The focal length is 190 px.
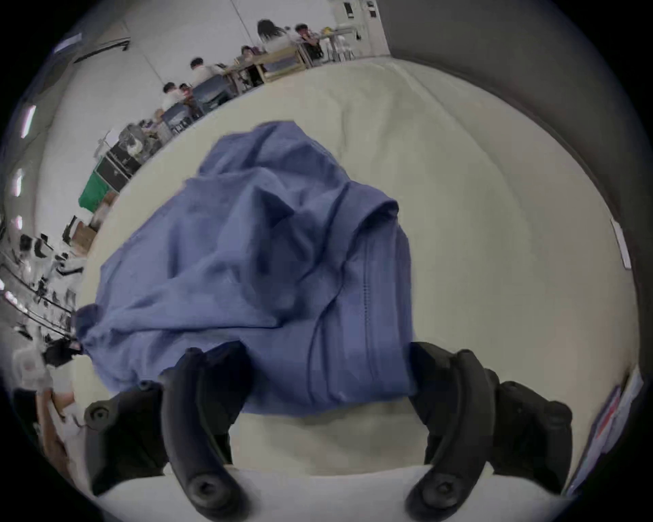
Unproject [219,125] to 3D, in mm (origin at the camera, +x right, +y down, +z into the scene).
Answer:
(-297, -380, 399)

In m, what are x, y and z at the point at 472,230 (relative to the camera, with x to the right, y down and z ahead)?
(0.100, -0.021, 0.108)

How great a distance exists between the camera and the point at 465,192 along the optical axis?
0.12 meters

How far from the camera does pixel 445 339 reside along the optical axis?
8.9cm

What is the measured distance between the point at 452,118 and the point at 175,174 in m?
0.52

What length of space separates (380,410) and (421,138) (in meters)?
0.24

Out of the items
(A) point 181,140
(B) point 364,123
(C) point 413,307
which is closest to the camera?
(C) point 413,307

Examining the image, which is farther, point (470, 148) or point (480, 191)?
point (470, 148)

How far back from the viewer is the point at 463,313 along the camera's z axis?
0.295 ft

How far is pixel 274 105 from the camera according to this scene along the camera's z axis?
1.074 feet

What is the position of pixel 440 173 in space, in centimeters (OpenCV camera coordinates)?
(9.7, -7.5, 13.6)

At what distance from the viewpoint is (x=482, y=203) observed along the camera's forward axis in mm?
114

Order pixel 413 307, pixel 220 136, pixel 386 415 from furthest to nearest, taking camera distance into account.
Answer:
pixel 220 136, pixel 413 307, pixel 386 415

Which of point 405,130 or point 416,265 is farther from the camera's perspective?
point 405,130

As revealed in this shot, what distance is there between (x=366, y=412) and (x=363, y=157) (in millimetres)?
199

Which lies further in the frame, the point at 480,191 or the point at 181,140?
the point at 181,140

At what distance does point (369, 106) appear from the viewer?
0.719 feet

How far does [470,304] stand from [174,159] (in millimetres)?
691

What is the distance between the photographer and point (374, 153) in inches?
6.48

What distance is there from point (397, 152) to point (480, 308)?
15.0 cm

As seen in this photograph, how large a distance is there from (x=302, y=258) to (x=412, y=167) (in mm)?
126

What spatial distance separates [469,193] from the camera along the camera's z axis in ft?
0.40

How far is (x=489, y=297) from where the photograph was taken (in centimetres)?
8.8
